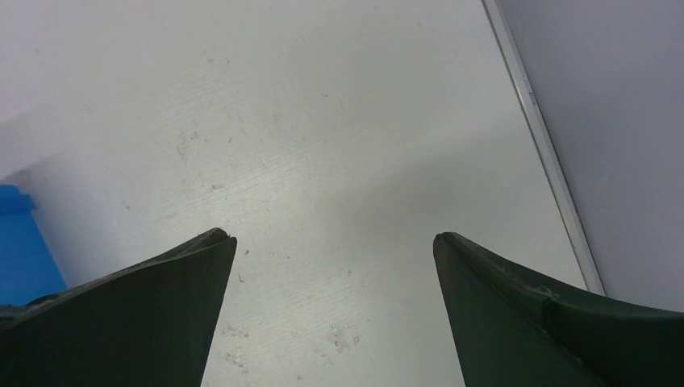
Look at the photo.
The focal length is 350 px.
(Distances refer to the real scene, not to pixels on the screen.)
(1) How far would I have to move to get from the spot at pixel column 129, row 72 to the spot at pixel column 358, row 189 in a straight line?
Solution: about 26.2 cm
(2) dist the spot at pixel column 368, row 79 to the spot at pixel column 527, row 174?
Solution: about 18.6 cm
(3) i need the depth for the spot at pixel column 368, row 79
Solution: about 34.9 cm
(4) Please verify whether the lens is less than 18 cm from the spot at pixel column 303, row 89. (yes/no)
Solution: no
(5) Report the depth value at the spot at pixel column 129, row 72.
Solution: about 35.3 cm
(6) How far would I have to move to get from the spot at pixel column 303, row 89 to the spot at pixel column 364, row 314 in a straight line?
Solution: about 23.6 cm
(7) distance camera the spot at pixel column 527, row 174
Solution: about 34.9 cm
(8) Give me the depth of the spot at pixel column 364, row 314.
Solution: about 35.6 cm
